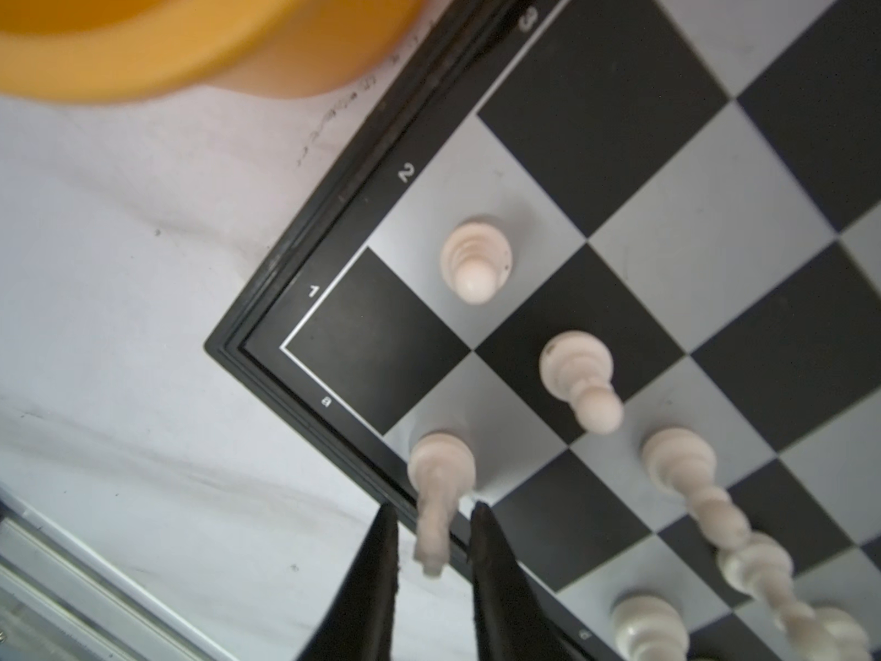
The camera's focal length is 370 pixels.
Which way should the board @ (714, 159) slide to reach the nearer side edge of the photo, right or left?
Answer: Right.
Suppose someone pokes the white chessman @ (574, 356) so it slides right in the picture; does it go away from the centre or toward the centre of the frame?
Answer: Away from the centre.
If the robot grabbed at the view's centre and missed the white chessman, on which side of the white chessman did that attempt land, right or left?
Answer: Left.
